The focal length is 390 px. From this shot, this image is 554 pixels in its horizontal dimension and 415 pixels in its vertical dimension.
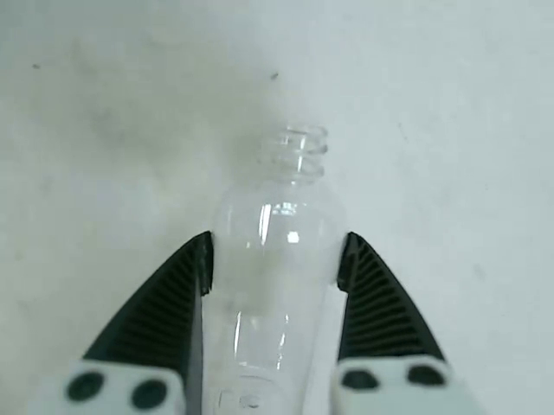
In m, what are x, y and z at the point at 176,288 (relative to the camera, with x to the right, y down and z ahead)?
(-0.029, 0.022, 0.104)

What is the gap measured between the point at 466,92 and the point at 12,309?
0.213 meters

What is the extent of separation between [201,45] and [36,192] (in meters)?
0.088

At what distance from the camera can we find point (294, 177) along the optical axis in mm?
150

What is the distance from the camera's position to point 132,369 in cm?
7.5

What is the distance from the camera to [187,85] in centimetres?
14.2

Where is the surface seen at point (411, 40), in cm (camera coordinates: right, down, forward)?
(4.5, -5.9, 13.8)

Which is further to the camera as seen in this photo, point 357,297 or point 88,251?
point 88,251

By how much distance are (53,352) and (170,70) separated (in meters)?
0.145

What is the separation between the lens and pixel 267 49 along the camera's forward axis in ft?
0.452

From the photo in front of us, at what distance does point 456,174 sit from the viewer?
6.23 inches

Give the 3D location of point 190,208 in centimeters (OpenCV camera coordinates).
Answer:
(-3.9, 0.0, 16.1)

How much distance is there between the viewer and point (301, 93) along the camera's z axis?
0.144 meters

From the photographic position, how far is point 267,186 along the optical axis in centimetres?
15.0

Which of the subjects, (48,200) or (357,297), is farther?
(48,200)

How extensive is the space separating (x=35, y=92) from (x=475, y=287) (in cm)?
19.8

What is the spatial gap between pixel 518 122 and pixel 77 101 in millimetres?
166

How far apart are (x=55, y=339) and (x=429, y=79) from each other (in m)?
0.199

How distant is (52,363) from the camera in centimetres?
19.0

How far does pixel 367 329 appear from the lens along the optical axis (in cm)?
9.5
